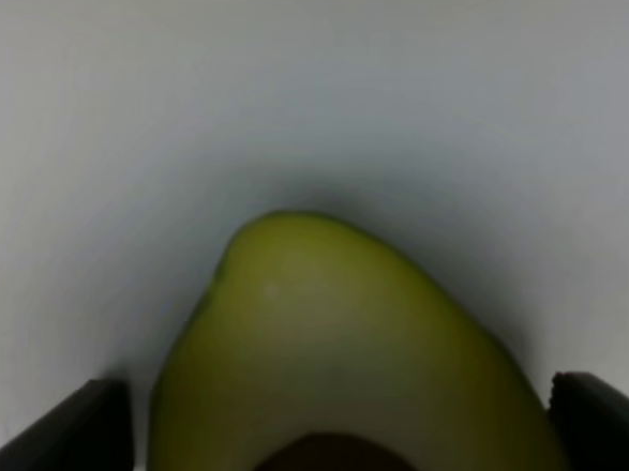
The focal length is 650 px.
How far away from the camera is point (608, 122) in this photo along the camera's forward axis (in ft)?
0.427

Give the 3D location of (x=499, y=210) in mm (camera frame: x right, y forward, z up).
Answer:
(37, 130, 5)

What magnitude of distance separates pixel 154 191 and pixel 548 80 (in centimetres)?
7.7

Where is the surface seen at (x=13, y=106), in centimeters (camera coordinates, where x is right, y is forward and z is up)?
(-5.1, 11.2, 2.2)

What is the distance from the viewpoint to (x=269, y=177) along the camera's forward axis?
0.394ft

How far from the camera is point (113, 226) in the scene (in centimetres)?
11.9

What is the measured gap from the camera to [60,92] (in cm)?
11.2

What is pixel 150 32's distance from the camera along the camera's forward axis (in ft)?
0.374

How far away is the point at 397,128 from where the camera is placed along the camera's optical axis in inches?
4.83

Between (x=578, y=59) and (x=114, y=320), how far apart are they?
102mm

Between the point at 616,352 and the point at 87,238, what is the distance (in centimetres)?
11.1

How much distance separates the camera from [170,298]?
122mm

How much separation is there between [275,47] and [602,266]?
80 millimetres

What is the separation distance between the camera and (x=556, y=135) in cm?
12.8

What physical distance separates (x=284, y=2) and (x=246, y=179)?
3.2cm

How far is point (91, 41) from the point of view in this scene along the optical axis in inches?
4.38

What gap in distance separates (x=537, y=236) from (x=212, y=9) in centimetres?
7.6

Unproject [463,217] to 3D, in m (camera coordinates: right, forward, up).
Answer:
(0.029, 0.127, 0.003)
